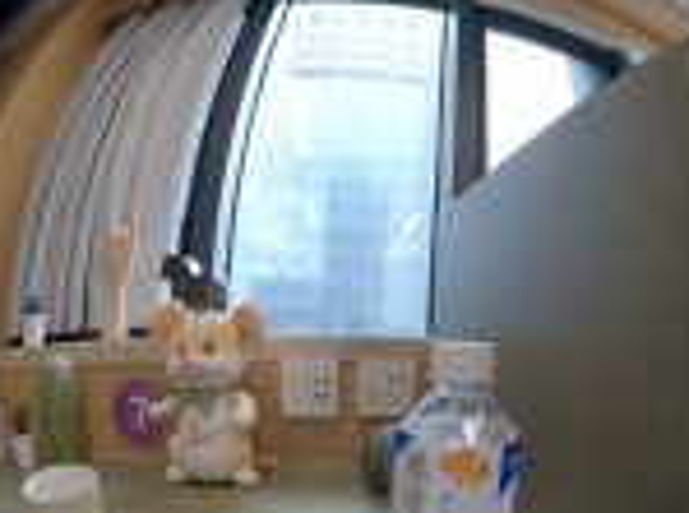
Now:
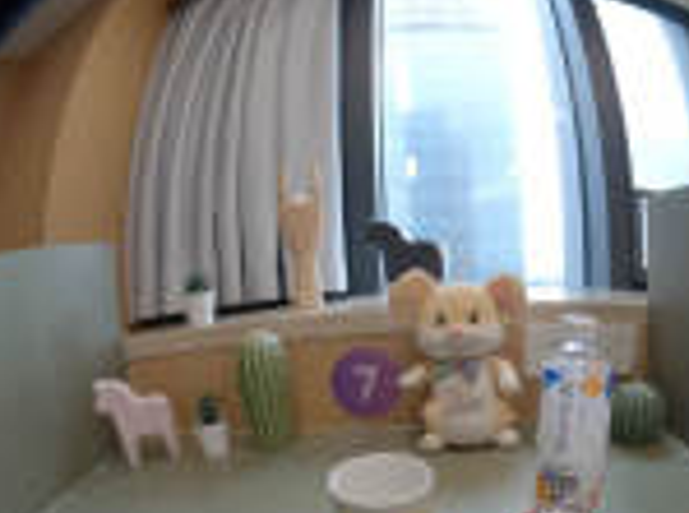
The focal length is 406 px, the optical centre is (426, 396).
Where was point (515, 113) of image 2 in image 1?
[374, 155]
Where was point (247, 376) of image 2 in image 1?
[43, 395]
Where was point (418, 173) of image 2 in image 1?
[266, 214]
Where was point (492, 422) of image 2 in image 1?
[226, 459]
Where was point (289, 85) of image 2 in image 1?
[157, 121]
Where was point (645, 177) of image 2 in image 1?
hidden
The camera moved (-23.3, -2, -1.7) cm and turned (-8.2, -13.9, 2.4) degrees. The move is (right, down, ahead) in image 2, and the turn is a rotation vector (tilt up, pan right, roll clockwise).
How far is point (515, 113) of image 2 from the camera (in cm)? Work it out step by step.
Match in image 1: (374, 155)
Lens distortion: too large to triangulate
Estimated depth ~ 107.5 cm
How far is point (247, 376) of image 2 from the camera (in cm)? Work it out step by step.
Match in image 1: (43, 395)
Lens distortion: too large to triangulate
Estimated depth ~ 56.2 cm
